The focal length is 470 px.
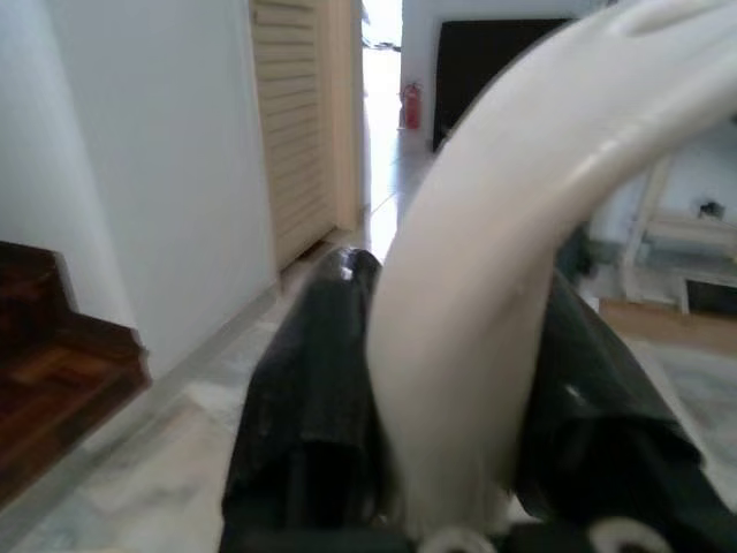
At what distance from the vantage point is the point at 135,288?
97.2 centimetres

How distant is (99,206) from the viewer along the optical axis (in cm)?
87.9

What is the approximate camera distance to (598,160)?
6.6 cm

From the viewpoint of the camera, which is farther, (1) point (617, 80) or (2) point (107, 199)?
(2) point (107, 199)

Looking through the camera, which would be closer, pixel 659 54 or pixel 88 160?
pixel 659 54

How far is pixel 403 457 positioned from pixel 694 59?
0.066m

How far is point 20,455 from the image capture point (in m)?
0.792

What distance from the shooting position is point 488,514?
6.7 centimetres

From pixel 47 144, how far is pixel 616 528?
1048mm

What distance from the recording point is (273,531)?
0.219 ft

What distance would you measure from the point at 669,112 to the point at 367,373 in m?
0.054

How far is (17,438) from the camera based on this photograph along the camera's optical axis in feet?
2.637

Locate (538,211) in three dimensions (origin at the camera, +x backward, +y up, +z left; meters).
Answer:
(-0.069, 0.008, -0.025)

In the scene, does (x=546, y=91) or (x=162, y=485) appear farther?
(x=162, y=485)

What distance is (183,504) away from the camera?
865 millimetres

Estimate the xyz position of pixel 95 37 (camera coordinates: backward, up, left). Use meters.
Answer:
(-0.842, 0.416, 0.496)

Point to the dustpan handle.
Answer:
(507,242)
